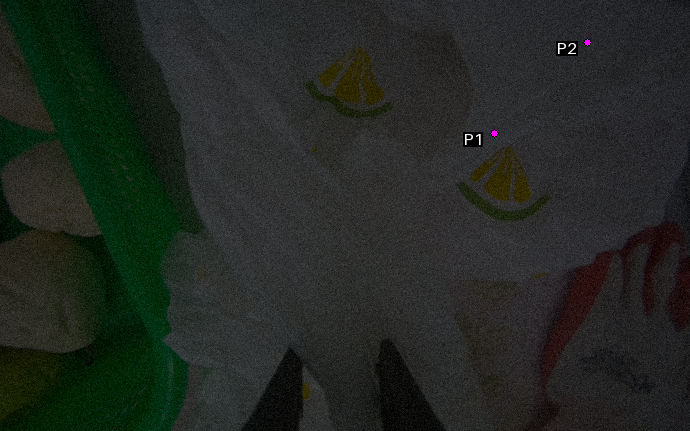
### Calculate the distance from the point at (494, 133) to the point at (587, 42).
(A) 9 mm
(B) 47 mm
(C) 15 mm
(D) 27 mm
B

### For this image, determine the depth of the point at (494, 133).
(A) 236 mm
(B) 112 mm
B

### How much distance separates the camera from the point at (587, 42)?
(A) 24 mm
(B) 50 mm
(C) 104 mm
C

